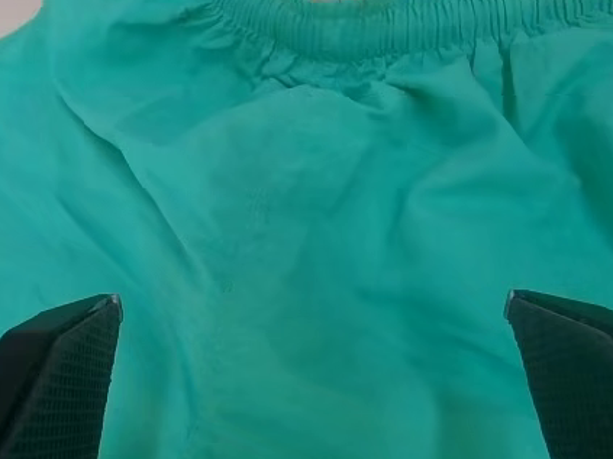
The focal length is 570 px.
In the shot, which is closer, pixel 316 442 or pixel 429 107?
pixel 316 442

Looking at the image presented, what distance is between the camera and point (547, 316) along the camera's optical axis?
9.4 cm

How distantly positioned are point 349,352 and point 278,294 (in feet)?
0.092

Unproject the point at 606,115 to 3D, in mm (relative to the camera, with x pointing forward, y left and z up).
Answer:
(181, -91, 35)

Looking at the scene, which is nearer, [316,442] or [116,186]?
[316,442]

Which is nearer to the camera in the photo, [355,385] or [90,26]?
[355,385]

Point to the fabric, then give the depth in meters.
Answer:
(313, 274), 0.175 meters

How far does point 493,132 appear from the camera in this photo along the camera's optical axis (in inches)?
7.35

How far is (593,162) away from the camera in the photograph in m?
0.178

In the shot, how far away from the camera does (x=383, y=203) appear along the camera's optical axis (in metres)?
0.184

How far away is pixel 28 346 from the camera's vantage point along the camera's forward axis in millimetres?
72

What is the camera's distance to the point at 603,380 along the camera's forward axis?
77 mm

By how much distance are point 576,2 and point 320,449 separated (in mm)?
181

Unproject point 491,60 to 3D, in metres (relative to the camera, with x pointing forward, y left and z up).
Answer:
(0.210, -0.066, 0.060)

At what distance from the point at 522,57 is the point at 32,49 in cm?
20.9

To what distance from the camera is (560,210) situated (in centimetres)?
17.5

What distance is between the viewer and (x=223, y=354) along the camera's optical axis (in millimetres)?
162

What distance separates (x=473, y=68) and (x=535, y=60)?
0.021 meters
